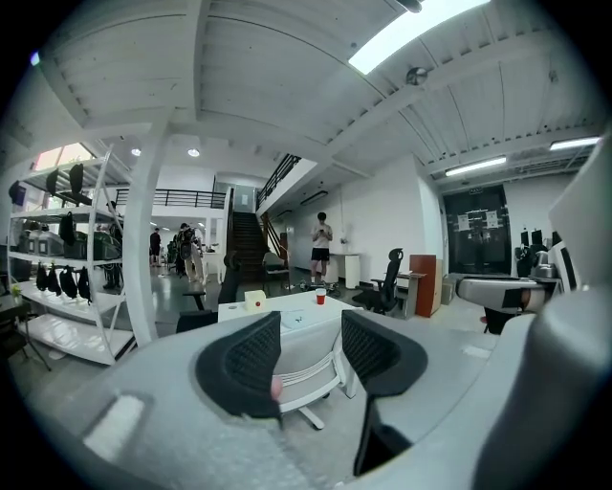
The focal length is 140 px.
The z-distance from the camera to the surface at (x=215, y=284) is 3.01 m.
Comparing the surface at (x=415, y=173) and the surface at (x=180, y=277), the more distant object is the surface at (x=180, y=277).
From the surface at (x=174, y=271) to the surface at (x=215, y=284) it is 2.51 m.
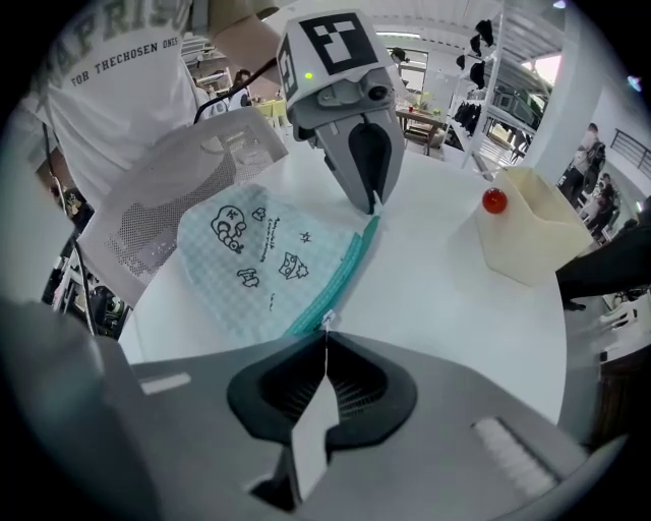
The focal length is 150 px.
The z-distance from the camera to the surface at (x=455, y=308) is 0.12 m.
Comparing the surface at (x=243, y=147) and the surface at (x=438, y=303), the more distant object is the surface at (x=243, y=147).
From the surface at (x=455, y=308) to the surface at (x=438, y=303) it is 0.02 m.
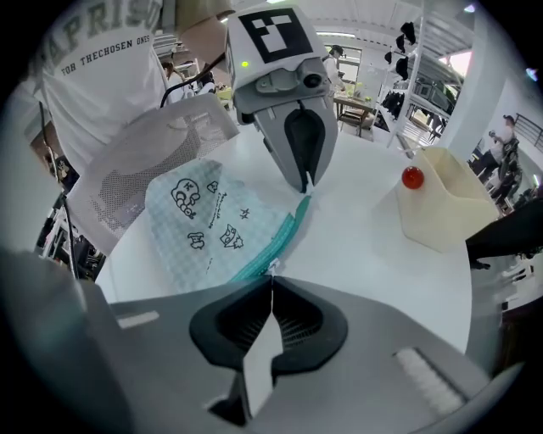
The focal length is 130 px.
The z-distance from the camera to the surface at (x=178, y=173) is 0.13 m.
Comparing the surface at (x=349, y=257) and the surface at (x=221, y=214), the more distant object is the surface at (x=221, y=214).
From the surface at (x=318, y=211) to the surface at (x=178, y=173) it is 0.18 m.
